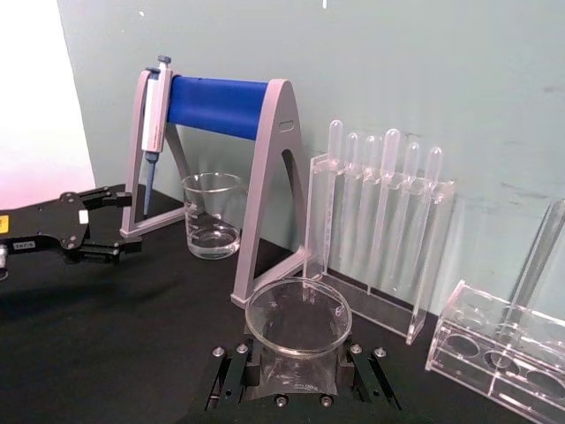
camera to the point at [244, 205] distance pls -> 57 cm
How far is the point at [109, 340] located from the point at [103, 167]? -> 74 cm
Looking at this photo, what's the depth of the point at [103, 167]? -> 99 cm
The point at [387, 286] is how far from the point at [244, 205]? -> 25 cm
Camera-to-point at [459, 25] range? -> 33 cm
